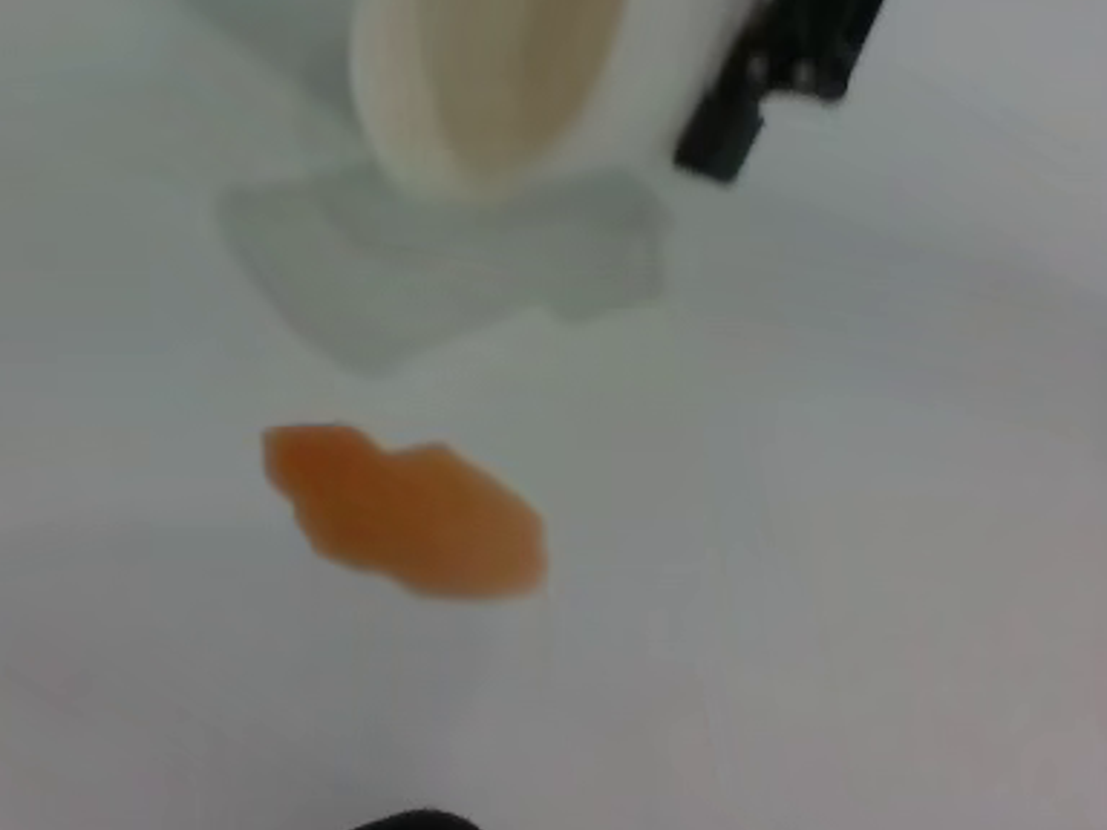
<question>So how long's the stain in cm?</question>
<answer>5.7</answer>
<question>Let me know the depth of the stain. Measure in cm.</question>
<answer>35.3</answer>
